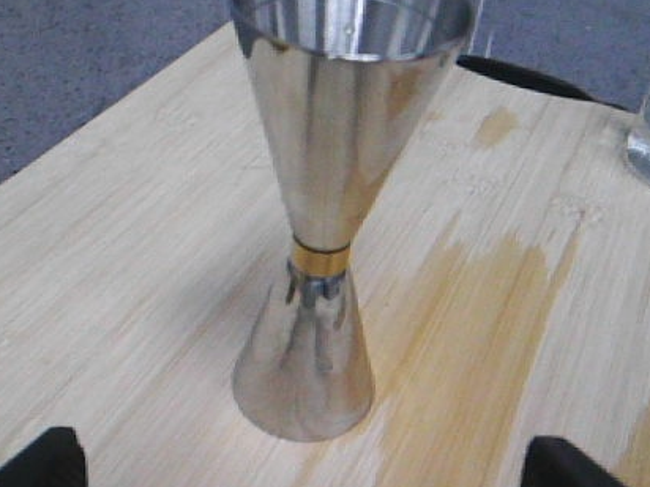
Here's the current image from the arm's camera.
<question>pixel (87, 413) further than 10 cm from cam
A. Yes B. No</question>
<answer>A. Yes</answer>
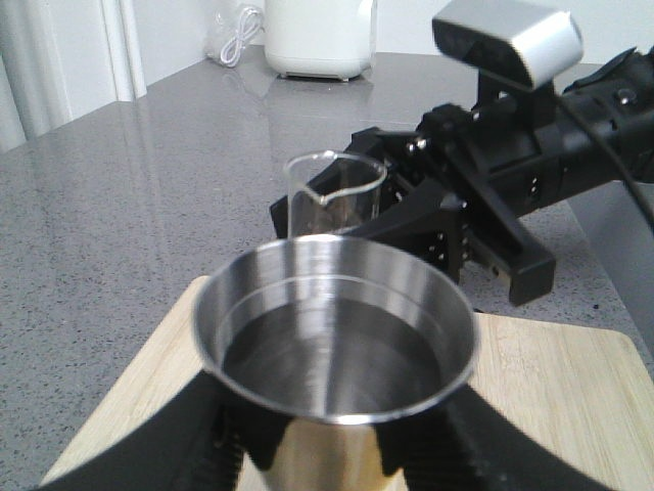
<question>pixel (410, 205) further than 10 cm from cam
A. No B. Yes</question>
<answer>B. Yes</answer>
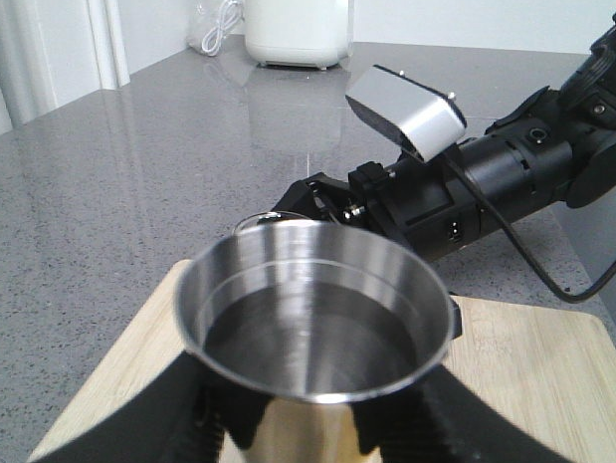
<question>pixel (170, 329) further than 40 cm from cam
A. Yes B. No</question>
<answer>B. No</answer>
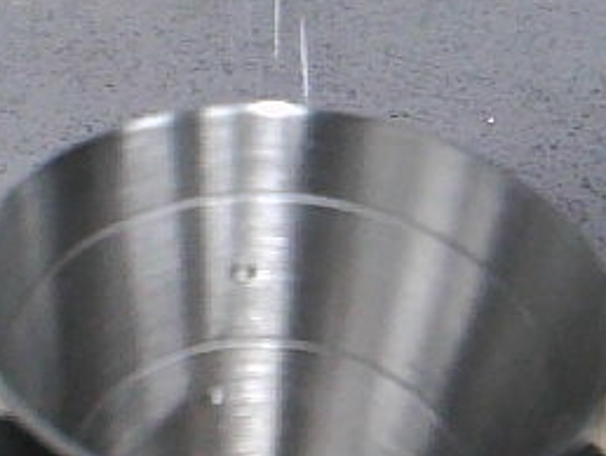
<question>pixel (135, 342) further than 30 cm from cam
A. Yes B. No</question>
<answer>B. No</answer>
